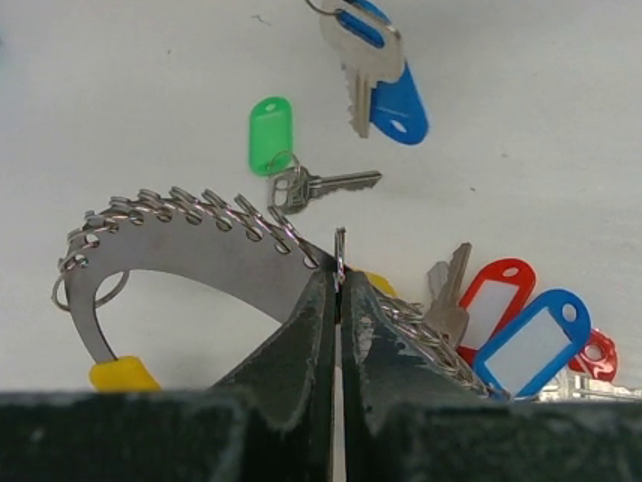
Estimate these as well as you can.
> distance camera the surface at column 515, row 295
around 0.207m
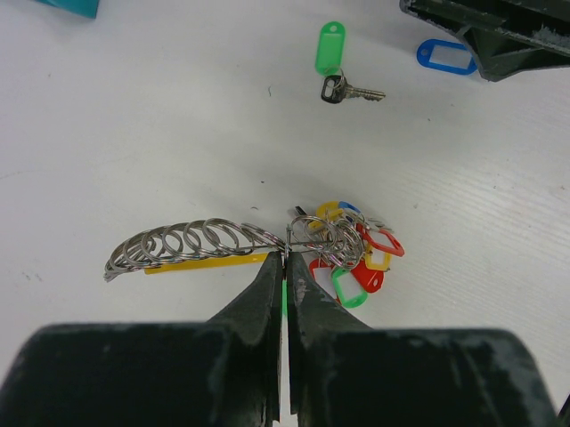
> distance camera the surface at column 175, row 105
around 0.328m
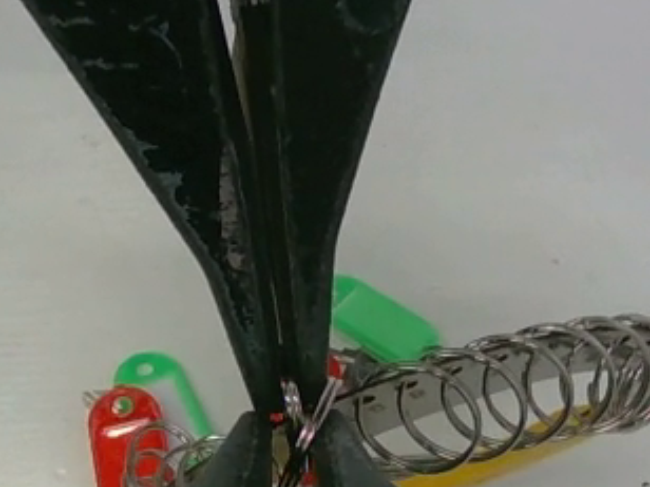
> distance camera the surface at column 271, row 121
around 0.099m
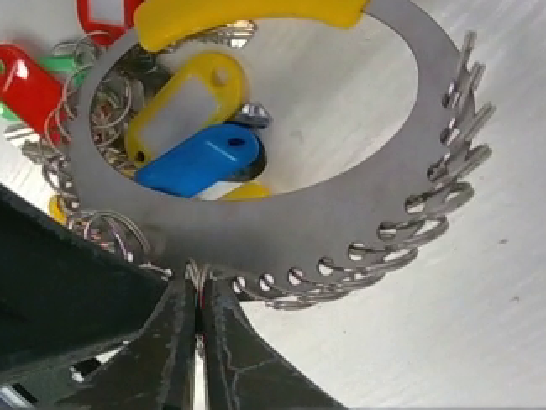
> distance camera the surface at column 368, row 252
around 0.155m
